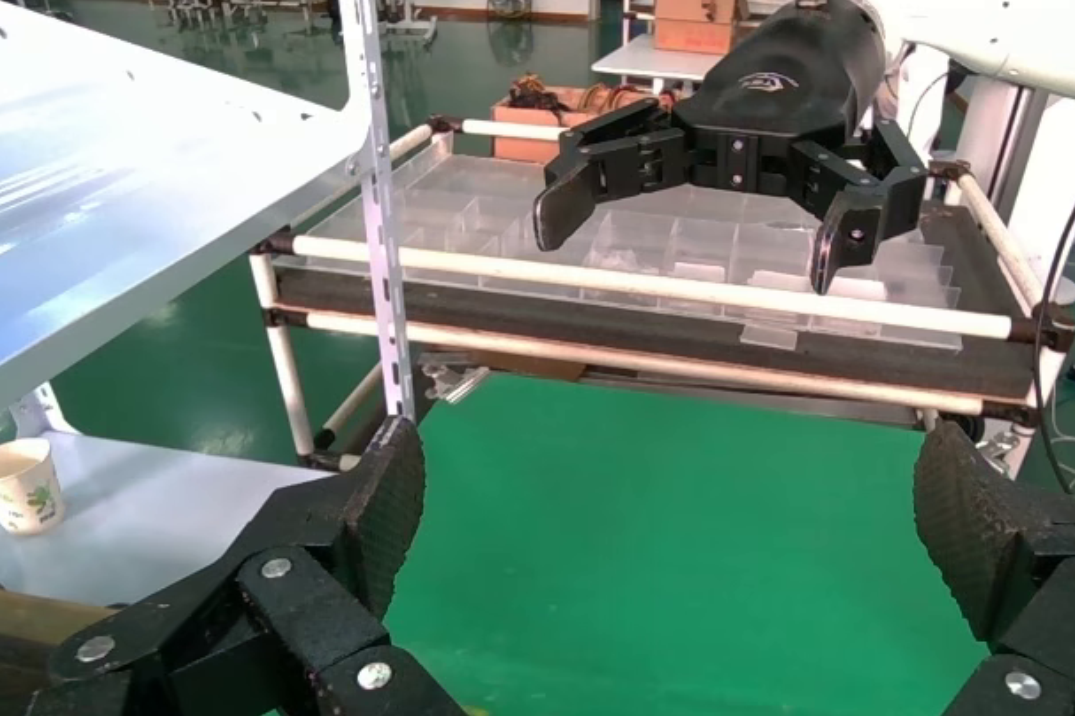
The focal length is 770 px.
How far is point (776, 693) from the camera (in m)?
0.550
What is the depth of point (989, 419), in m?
1.037
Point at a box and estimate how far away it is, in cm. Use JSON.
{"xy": [700, 16], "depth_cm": 420.0}
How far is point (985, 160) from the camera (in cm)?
197.9
